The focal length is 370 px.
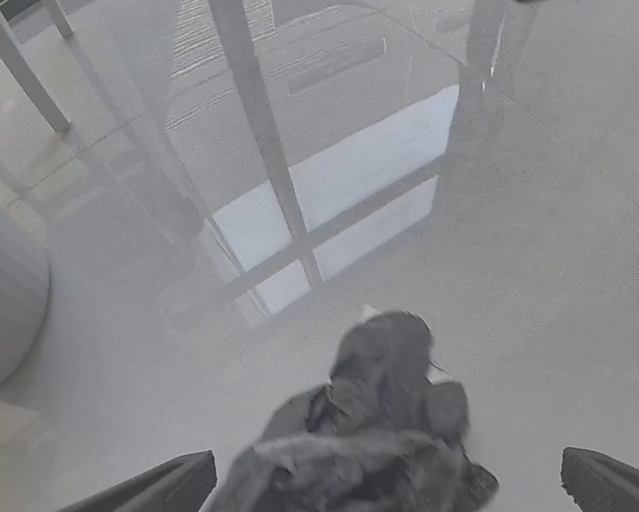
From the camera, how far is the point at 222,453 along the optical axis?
0.820ft

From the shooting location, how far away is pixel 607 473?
6.0cm

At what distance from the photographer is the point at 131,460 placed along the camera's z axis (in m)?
0.254

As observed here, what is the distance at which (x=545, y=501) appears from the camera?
0.189m

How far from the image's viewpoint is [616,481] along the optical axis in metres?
0.055
